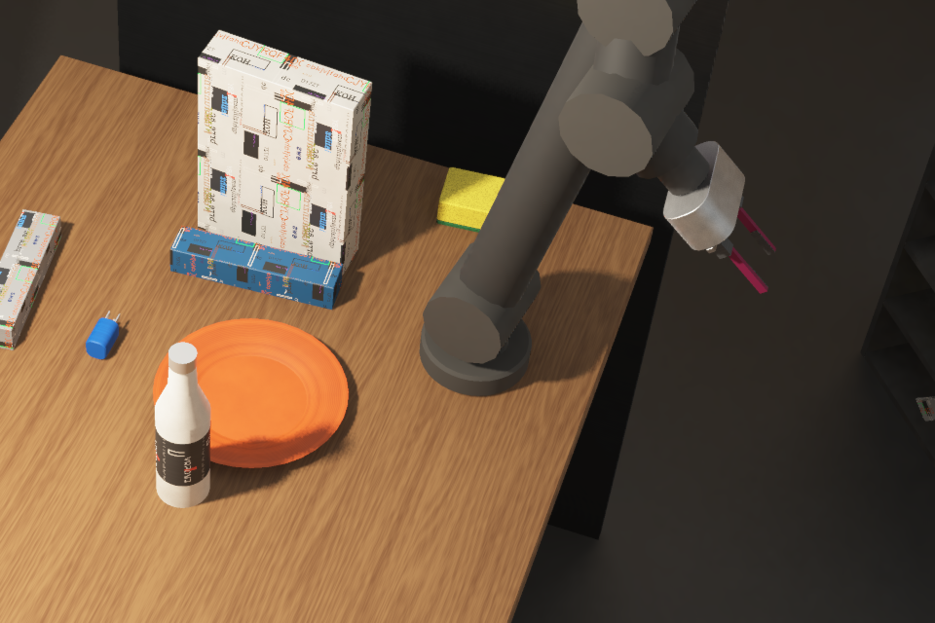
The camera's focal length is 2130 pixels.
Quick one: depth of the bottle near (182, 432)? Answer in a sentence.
In this image, the depth of the bottle near (182, 432) is roughly 2.28 m.
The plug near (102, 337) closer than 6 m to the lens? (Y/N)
Y
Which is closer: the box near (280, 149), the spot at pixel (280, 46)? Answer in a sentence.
In the depth comparison of the box near (280, 149) and the spot at pixel (280, 46), the closer one is the box near (280, 149).
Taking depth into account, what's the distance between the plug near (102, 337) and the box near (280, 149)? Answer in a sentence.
The box near (280, 149) lies at a distance from the plug near (102, 337) of about 0.31 m.
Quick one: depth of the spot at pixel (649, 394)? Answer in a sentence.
As far as I can tell, the spot at pixel (649, 394) is 3.82 m from the camera.
